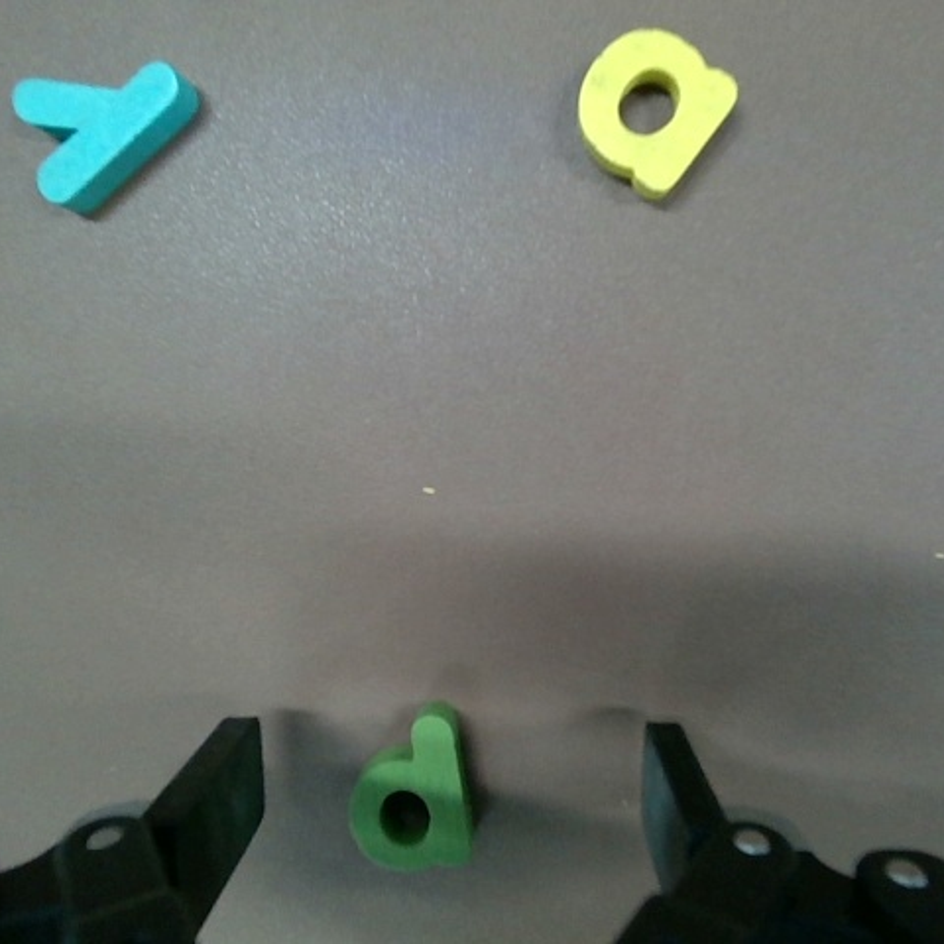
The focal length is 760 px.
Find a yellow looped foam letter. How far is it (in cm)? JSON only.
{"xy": [646, 58], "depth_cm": 13.7}
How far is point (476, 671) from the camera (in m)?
0.156
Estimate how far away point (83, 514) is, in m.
0.159
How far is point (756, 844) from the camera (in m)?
0.106
